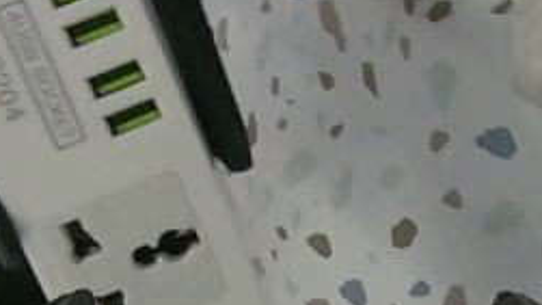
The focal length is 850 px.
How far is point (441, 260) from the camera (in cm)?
33.5
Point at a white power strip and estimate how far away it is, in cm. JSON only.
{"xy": [39, 33], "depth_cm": 18.8}
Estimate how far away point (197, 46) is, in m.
0.214
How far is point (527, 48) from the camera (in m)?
0.263
